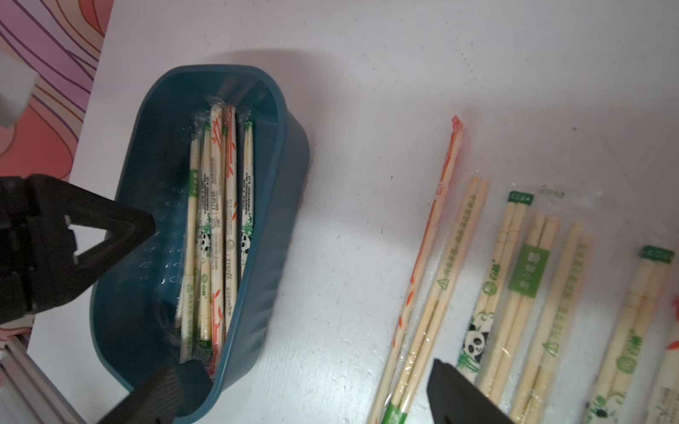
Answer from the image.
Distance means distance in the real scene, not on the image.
**Question:** Can you measure pixel (141, 414) to pixel (361, 325)? A rough figure will do. Reply in plain English.
**Answer:** It's about 16 cm.

**Question:** Which sits closer to the camera, pixel (189, 187) or pixel (141, 414), in this frame? Reply in plain English.
**Answer:** Should be pixel (141, 414).

**Question:** What's the distance to pixel (338, 278) from the camera position? A rough figure will do. Reply in plain English.
**Answer:** Estimated at 22 cm.

**Question:** Pixel (361, 325) and pixel (91, 97): which of them is farther from the lens? Reply in plain English.
**Answer:** Pixel (91, 97) is further away.

**Question:** camera to pixel (66, 244) distance pls
A rough figure will do. Reply in plain English.
**Answer:** I'd estimate 15 cm.

**Question:** How far is pixel (191, 99) from me, looking through this camera? A rough figure will do. Reply in plain English.
**Answer:** Its depth is about 26 cm.

